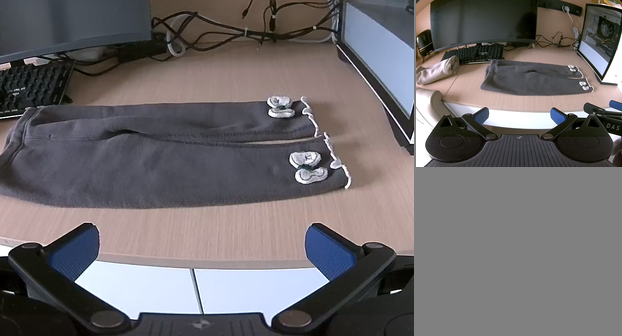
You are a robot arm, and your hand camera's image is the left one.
which farther the cuffs located at (309, 166) or point (332, 287) ... The cuffs located at (309, 166).
depth of point (41, 228) ... 11.7 inches.
point (362, 200) camera range ... 11.6 inches.
